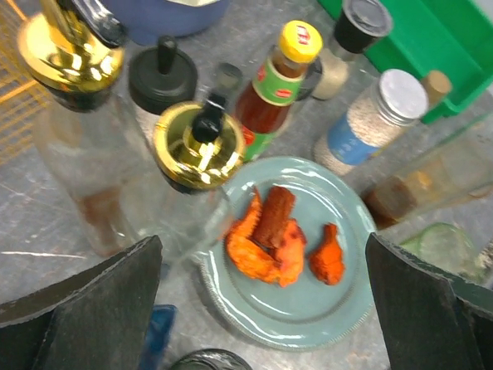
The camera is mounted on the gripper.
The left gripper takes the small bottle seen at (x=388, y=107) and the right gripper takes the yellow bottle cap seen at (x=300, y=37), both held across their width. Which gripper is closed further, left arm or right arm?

right arm

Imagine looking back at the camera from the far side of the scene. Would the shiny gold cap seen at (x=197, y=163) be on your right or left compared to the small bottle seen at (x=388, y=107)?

right

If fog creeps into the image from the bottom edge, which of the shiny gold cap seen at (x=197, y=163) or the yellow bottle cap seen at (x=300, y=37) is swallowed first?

the shiny gold cap

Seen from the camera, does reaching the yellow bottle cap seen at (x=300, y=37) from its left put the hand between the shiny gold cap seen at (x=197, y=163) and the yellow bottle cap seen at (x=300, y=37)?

yes

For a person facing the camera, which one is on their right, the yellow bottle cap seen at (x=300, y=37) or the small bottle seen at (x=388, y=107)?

the yellow bottle cap

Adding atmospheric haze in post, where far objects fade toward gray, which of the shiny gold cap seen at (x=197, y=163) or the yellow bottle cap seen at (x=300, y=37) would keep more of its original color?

the shiny gold cap

